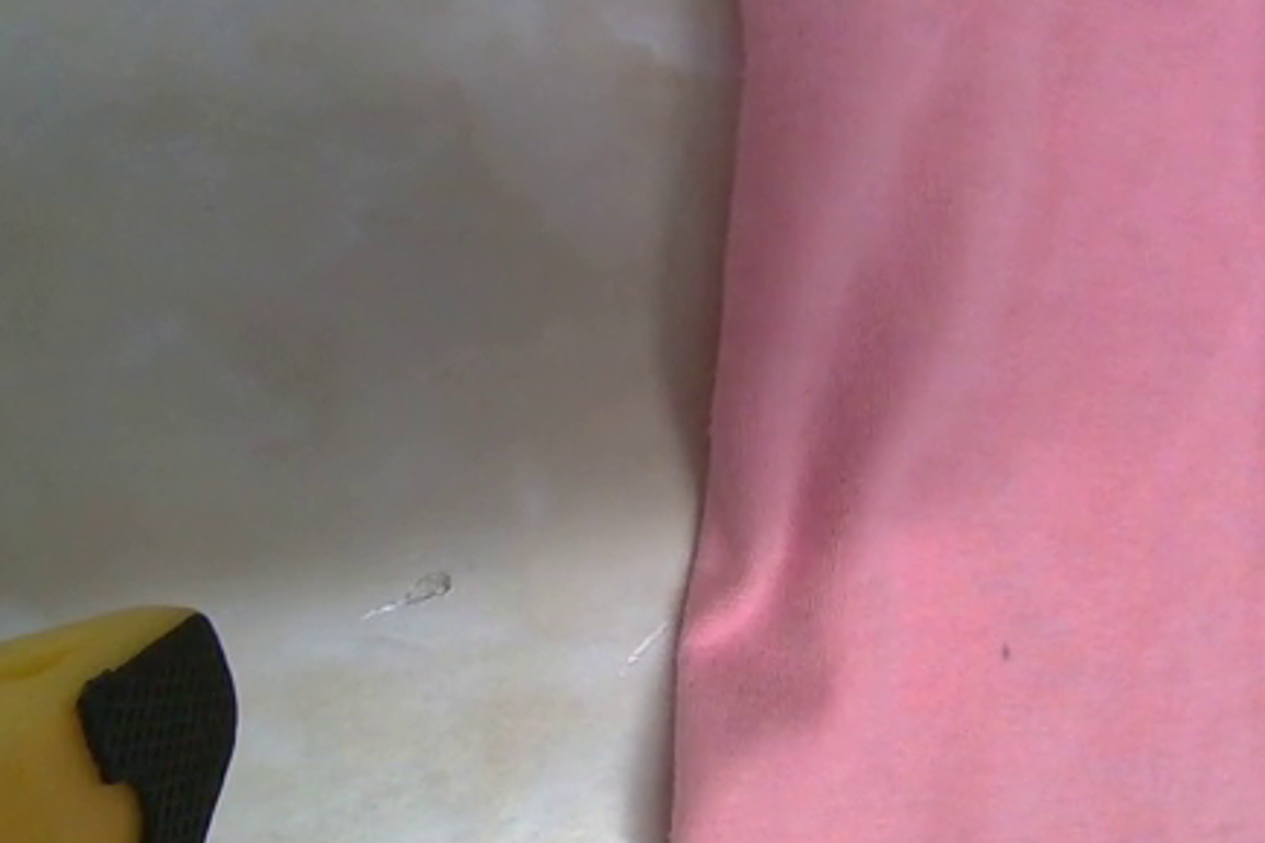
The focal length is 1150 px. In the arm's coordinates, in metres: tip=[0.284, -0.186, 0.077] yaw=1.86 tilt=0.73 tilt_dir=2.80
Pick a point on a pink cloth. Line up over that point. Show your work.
Pink cloth: at (1091, 469)
Going straight down, the gripper lands at: (567, 567)
Gap right in the picture ≈ 0.087 m
Gap up in the picture ≈ 0.011 m
Picture right, in the arm's axes = (cos(yaw), sin(yaw)) = (cos(1.86), sin(1.86)) = (-0.285, 0.958)
Picture up, in the arm's axes = (-sin(yaw), cos(yaw)) = (-0.958, -0.285)
Move = gap right × picture right + gap up × picture up = 0.087 × (-0.285, 0.958) + 0.011 × (-0.958, -0.285) = (-0.035, 0.080) m
New position = tip + move = (0.284, -0.186) + (-0.035, 0.080) = (0.249, -0.106) m
Distance to move = √((-0.035)² + 0.080²) = 0.087 m
Already lined up (within 0.02 m)? 0.087 ≥ 0.02, so no
